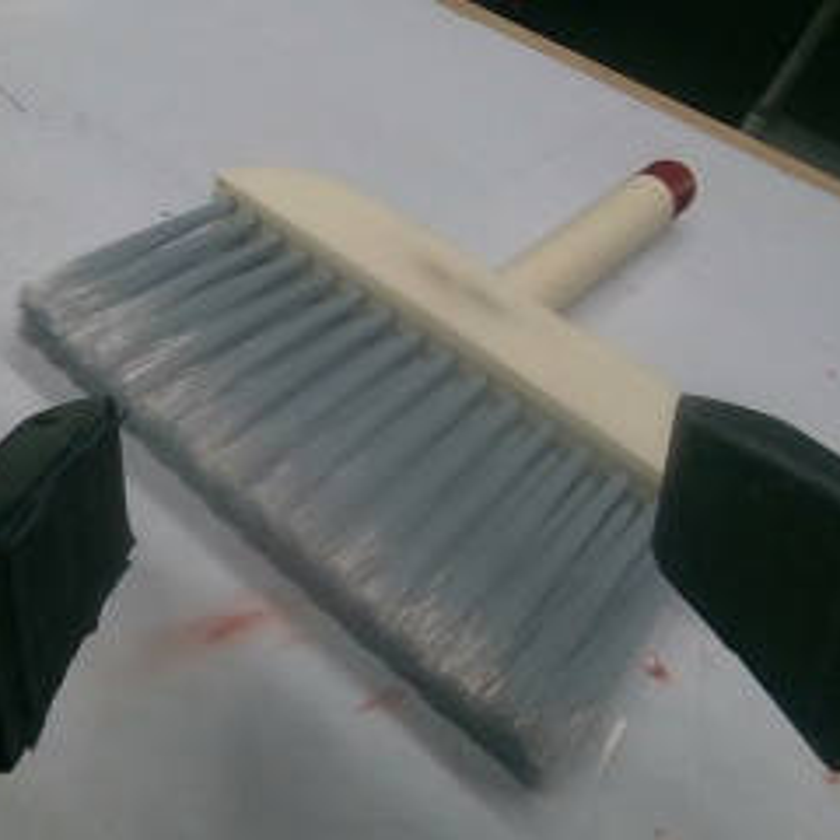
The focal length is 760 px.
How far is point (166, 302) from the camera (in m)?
0.178
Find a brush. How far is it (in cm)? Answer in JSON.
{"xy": [418, 435], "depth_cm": 16.6}
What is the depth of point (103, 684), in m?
0.132
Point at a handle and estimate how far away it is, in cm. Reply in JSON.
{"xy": [558, 271], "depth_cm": 22.8}
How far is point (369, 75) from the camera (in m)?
0.345
